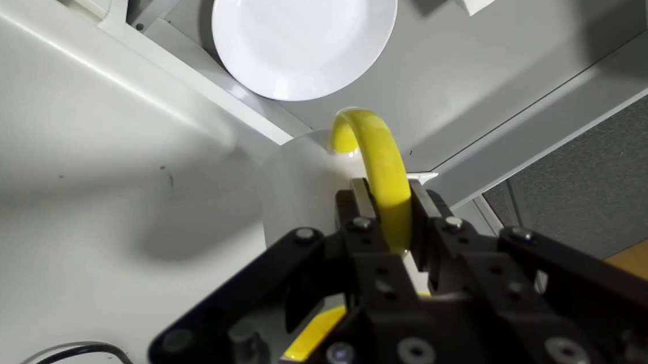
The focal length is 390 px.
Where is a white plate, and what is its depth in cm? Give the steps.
Pixel: (304, 11)
Endpoints: (212, 26), (392, 26)
Size in pixels = 392 − 212 = 180 px
True size ≈ 18.8 cm
Distance = focal length × true size ÷ size in pixels = 390 × 18.8 ÷ 180 = 40.7 cm
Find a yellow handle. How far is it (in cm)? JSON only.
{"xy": [360, 131], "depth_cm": 16.5}
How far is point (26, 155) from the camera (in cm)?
21.0
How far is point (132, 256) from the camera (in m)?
0.30
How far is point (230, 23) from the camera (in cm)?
37.9
